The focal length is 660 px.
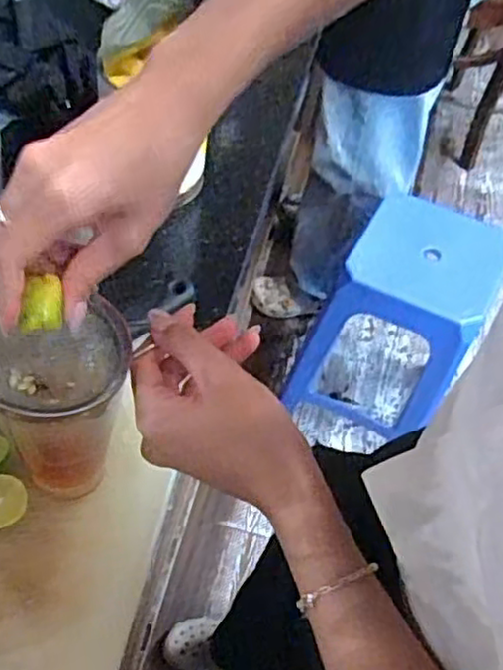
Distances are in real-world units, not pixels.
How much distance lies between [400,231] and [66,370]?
103.5 centimetres

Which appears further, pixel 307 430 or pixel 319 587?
pixel 307 430

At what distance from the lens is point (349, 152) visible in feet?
4.586

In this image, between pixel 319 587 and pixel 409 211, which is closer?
pixel 319 587

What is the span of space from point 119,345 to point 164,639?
0.974m

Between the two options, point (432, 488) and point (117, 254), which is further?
point (117, 254)

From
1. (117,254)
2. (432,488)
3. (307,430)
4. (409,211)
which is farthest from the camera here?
(307,430)

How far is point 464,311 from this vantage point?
123.2 centimetres

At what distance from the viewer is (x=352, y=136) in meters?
1.371

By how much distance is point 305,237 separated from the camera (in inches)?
64.82

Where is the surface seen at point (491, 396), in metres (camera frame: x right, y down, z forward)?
(0.084, 0.025, 0.256)

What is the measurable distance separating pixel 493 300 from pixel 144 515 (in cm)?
92.7

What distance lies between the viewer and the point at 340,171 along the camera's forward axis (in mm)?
1427

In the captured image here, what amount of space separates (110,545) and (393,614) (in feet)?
0.717

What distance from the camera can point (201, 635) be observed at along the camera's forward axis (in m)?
1.177

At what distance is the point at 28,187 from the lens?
1.031 feet

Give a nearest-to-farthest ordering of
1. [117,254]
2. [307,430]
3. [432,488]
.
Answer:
[432,488]
[117,254]
[307,430]

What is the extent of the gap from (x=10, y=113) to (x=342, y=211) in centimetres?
98.8

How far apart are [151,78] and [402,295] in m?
0.944

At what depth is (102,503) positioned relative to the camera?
0.458m

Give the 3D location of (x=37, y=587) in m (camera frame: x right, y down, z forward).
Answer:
(-0.144, 0.170, 0.410)

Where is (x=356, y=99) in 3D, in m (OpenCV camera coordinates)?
(0.168, -0.390, 1.338)

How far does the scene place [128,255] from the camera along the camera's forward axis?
13.94 inches
